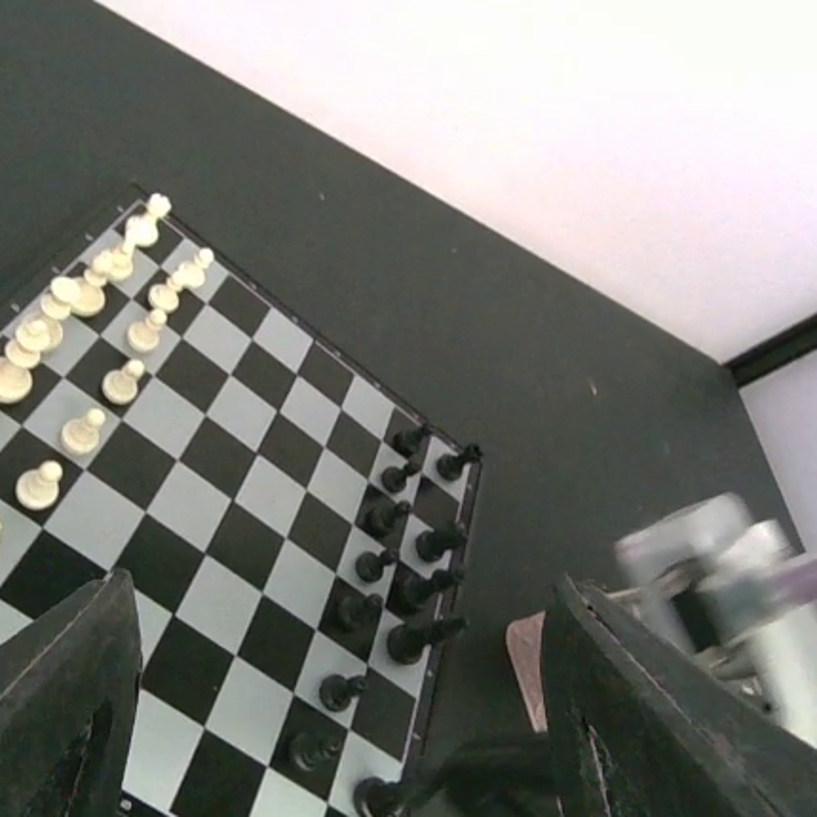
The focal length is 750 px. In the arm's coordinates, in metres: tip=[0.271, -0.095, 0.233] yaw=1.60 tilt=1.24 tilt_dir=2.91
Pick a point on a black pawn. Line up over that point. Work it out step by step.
Black pawn: at (405, 641)
Spot straight below the gripper: left of the image
Gap right in the image ≈ 0.182 m
Gap up in the image ≈ 0.096 m
Image right, in the arm's axes = (cos(yaw), sin(yaw)) = (cos(1.60), sin(1.60)) = (-0.029, 1.000)
Image up, in the arm's axes = (-sin(yaw), cos(yaw)) = (-1.000, -0.029)
Move = gap right × image right + gap up × image up = 0.182 × (-0.029, 1.000) + 0.096 × (-1.000, -0.029) = (-0.101, 0.179) m
New position = tip + move = (0.271, -0.095) + (-0.101, 0.179) = (0.170, 0.084) m
Distance to move = √((-0.101)² + 0.179²) = 0.206 m
Lined up before the move (within 0.02 m)? 0.206 ≥ 0.02, so no
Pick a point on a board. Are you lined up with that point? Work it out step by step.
Board: at (228, 485)
Spot straight below the gripper: left of the image
Gap right in the image ≈ 0.080 m
Gap up in the image ≈ 0.149 m
Image right, in the arm's axes = (cos(yaw), sin(yaw)) = (cos(1.60), sin(1.60)) = (-0.029, 1.000)
Image up, in the arm's axes = (-sin(yaw), cos(yaw)) = (-1.000, -0.029)
Move = gap right × image right + gap up × image up = 0.080 × (-0.029, 1.000) + 0.149 × (-1.000, -0.029) = (-0.151, 0.076) m
New position = tip + move = (0.271, -0.095) + (-0.151, 0.076) = (0.120, -0.019) m
Distance to move = √((-0.151)² + 0.076²) = 0.169 m
Lined up (within 0.02 m)? 0.169 ≥ 0.02, so no
